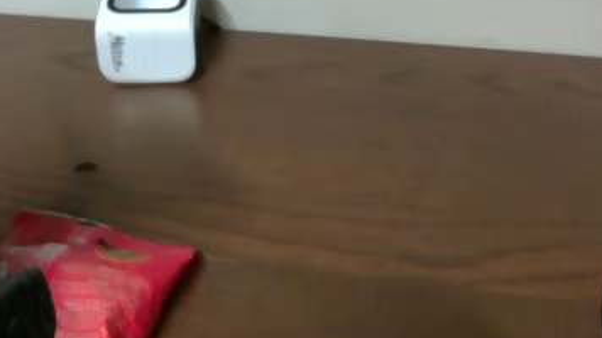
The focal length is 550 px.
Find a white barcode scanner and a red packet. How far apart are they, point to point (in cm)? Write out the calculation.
White barcode scanner: pixel (146, 21), depth ≈ 47.8 cm
Red packet: pixel (112, 274), depth ≈ 26.8 cm
Gap across the image ≈ 16.8 cm
Depth gap = 47.8 − 26.8 = 21.0 cm
Distance = √(gap across the image² + depth gap²) = √(16.8² + 21.0²) = 26.9 cm
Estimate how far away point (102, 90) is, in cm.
49.6
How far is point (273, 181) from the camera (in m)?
0.387
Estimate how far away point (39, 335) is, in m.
0.090
